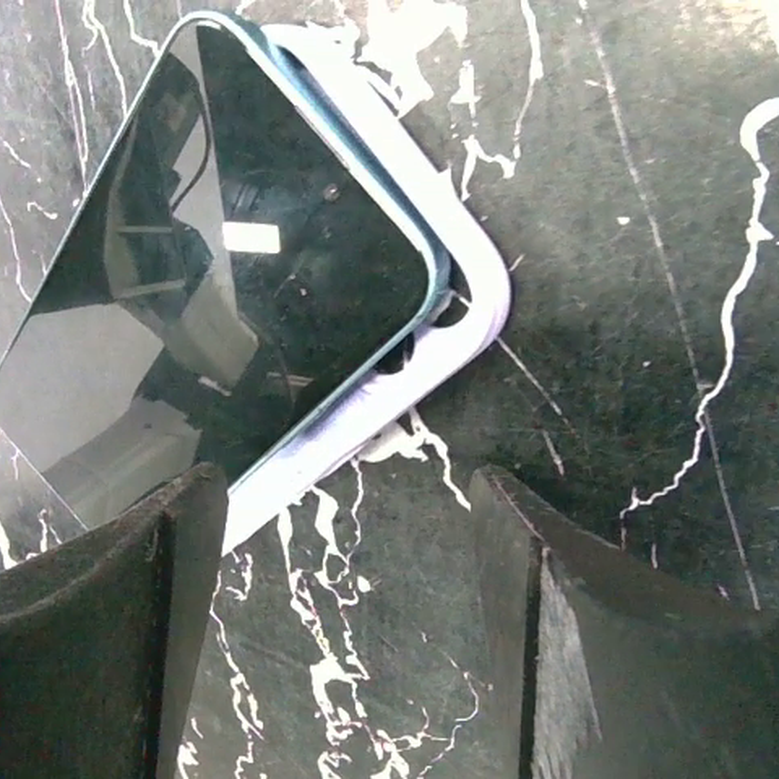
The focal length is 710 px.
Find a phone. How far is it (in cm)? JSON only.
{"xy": [250, 271], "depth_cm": 14.4}
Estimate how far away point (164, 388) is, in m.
0.173
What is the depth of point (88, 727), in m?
0.079
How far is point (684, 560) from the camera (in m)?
0.135
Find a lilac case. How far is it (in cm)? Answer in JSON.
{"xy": [388, 393], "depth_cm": 14.8}
